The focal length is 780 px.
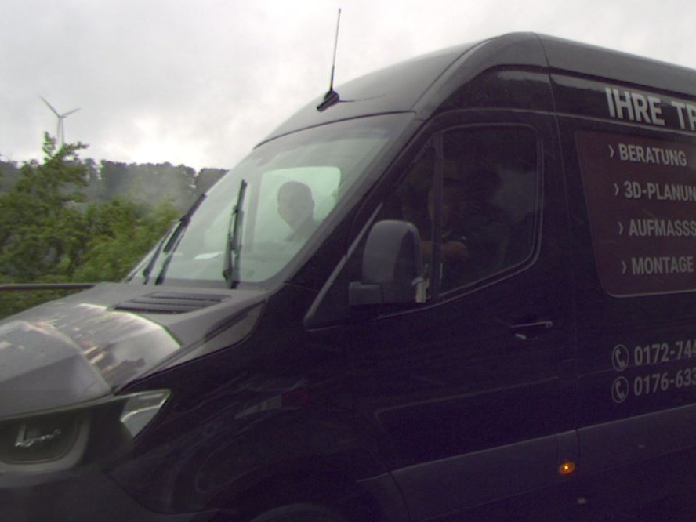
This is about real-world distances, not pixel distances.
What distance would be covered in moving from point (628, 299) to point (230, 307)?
1.84 metres

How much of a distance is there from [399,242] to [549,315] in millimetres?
1306

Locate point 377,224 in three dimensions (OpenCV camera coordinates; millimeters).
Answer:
(180, -201, 4521)

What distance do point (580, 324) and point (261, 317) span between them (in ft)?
4.60

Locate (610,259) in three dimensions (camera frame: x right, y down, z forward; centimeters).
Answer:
(125, 0, 356)

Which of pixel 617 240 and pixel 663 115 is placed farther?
pixel 663 115

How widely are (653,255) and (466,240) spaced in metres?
1.01

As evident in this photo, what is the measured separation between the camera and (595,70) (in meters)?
3.60

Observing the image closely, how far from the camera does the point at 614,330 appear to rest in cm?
337

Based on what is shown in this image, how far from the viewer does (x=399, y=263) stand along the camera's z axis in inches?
173

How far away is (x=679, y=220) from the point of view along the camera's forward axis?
383cm

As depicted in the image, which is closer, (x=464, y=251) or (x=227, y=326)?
(x=227, y=326)

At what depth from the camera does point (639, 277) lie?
338 centimetres

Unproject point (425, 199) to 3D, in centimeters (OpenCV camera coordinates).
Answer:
(49, -37, 479)

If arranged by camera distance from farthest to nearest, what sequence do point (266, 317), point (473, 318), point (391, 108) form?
point (391, 108)
point (473, 318)
point (266, 317)

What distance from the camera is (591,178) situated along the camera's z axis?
358 centimetres

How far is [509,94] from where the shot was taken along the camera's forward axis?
3.26 m

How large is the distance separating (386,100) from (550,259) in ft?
3.87

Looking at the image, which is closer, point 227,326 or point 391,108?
point 227,326

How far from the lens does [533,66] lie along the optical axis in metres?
3.41

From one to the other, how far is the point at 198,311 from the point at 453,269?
123 centimetres

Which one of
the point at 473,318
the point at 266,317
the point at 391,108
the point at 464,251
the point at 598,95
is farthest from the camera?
the point at 391,108

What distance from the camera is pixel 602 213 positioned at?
3345mm
